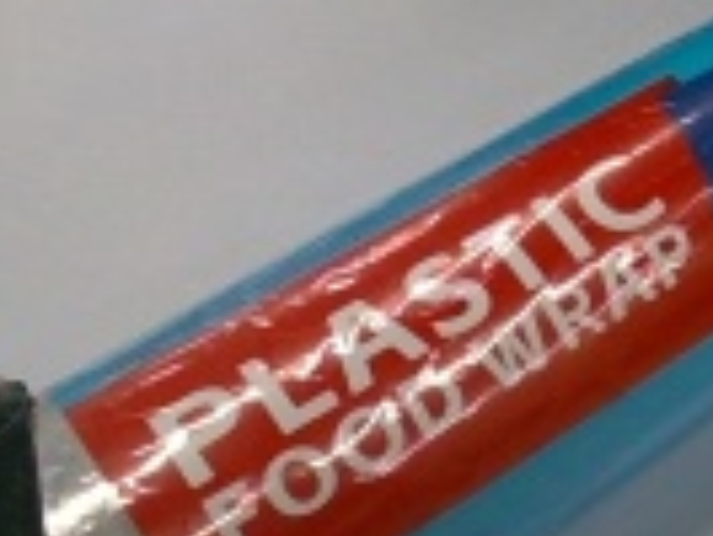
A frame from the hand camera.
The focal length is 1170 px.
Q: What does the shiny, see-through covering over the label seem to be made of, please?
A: Thin clear plastic film
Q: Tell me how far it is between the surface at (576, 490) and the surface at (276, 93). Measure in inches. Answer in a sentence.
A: They're about 6.8 in apart.
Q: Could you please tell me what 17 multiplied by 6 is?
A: It is 102.
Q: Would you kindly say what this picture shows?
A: It shows a blurry close-up of a plastic food wrap package with a red label, lying on a pale grey surface.
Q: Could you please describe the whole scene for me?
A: A shiny, wrapped package lies diagonally across a plain pale grey surface, with a red label, white lettering and blue areas around it. Bright glare streaks run across the wrinkled clear covering. A dark object pokes in at the lower left edge, and the image is rather blurry.
